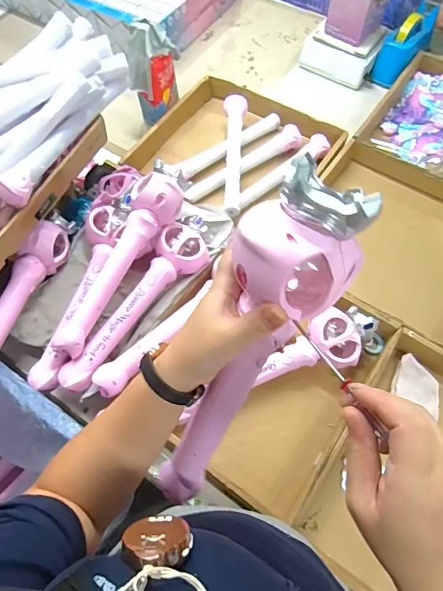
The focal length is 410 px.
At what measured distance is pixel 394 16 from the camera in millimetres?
1094

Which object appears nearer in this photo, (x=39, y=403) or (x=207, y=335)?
(x=207, y=335)

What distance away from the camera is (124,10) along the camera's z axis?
1.055 metres

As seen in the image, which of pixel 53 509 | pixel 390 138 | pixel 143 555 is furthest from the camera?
pixel 390 138

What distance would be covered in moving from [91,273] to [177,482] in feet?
1.337

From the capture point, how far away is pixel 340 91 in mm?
1024

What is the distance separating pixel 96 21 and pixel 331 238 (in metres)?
1.110

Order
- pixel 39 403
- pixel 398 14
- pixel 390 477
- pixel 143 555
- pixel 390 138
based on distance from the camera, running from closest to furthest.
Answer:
pixel 390 477 < pixel 143 555 < pixel 39 403 < pixel 390 138 < pixel 398 14

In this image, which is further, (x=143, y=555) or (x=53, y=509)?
(x=53, y=509)

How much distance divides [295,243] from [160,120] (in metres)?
0.786

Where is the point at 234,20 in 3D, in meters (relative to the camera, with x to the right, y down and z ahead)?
(0.036, -0.781, 1.171)

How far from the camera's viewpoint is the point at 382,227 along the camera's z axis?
33.36 inches

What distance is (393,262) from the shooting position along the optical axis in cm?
83.0

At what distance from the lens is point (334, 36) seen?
99.2 cm

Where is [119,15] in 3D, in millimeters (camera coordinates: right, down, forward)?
(-259, -711, 1046)

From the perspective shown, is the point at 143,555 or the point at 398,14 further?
the point at 398,14

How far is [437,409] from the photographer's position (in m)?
0.677

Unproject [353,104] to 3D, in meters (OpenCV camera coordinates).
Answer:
(0.315, -0.455, 0.984)

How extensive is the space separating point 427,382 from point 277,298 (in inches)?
21.08

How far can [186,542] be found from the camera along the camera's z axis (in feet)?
0.905

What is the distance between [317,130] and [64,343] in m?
0.688

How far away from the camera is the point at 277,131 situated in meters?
0.936

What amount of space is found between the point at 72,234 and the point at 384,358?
59.6cm
